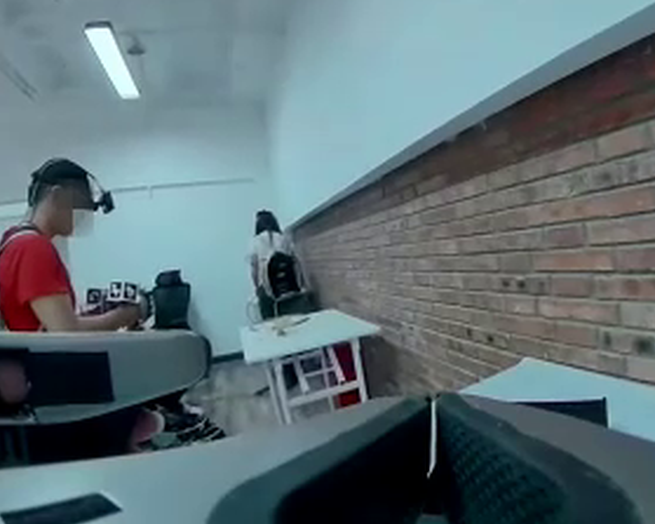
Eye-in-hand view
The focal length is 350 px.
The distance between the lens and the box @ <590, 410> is 42 centimeters.
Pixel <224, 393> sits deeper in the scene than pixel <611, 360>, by 266 centimeters.
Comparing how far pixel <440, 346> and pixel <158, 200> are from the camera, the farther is pixel <158, 200>.
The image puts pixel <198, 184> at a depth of 406 centimeters.
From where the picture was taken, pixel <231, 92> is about 390 centimeters away.
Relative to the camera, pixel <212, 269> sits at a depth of 409 centimeters.
